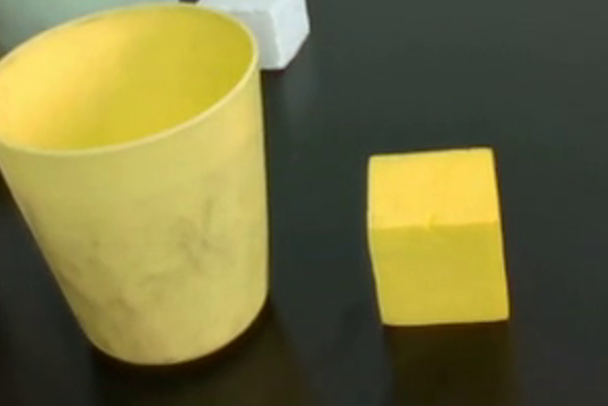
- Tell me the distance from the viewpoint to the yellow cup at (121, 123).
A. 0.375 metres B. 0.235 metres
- A.
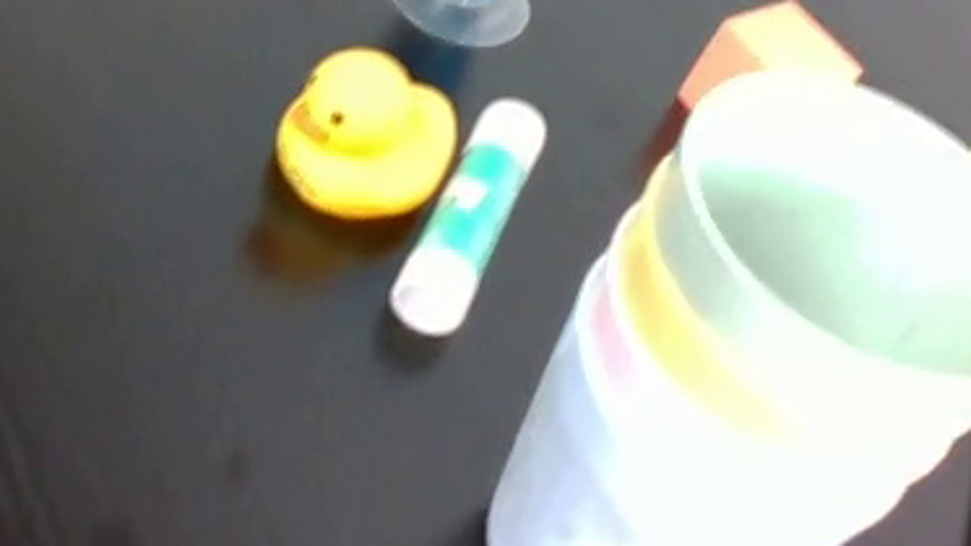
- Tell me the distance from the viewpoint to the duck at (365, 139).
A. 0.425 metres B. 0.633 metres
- A.
